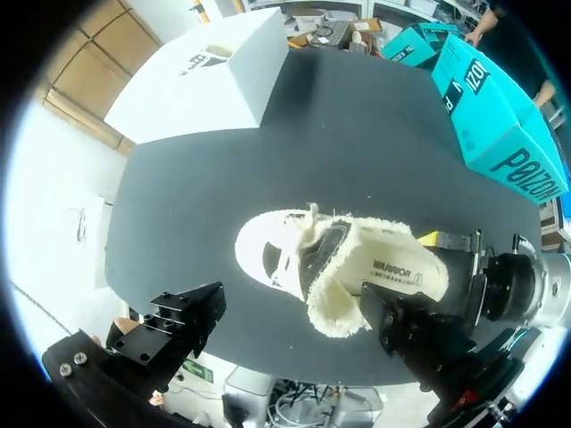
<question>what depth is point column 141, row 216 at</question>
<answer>Somewhere near 30.0 cm.</answer>
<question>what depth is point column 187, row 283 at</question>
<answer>Somewhere near 24.9 cm.</answer>
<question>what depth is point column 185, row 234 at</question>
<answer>Somewhere near 27.9 cm.</answer>
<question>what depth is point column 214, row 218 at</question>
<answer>Somewhere near 28.5 cm.</answer>
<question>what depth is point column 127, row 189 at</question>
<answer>Somewhere near 33.0 cm.</answer>
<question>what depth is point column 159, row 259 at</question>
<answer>Somewhere near 26.5 cm.</answer>
